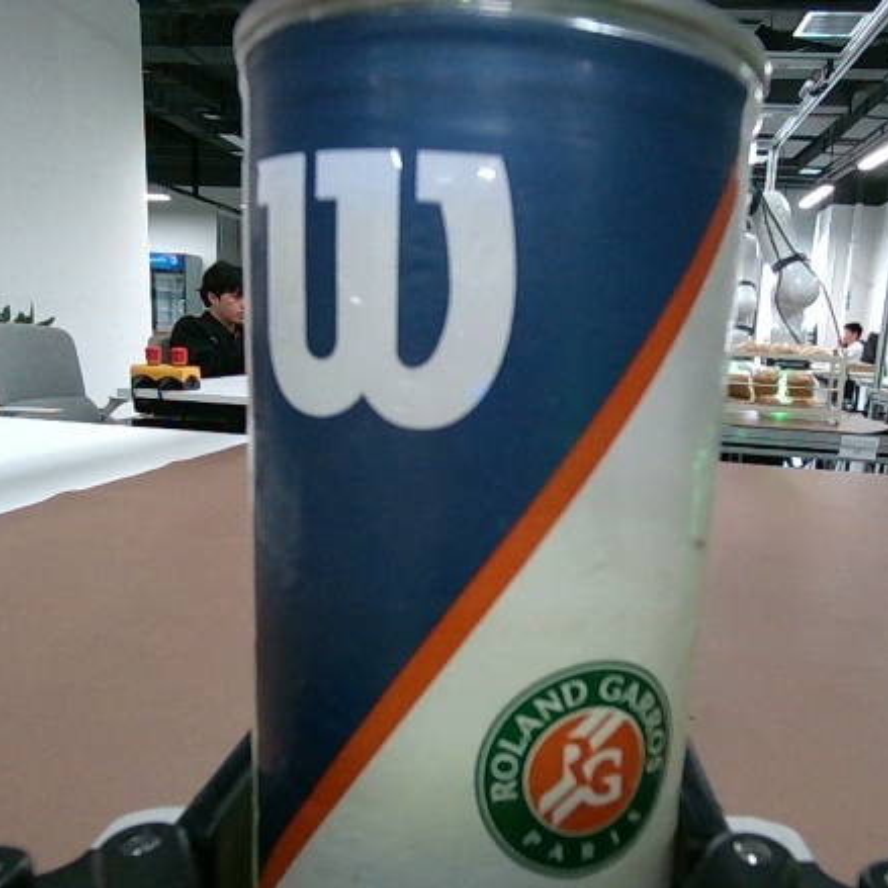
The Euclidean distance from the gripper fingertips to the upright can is 10 cm.
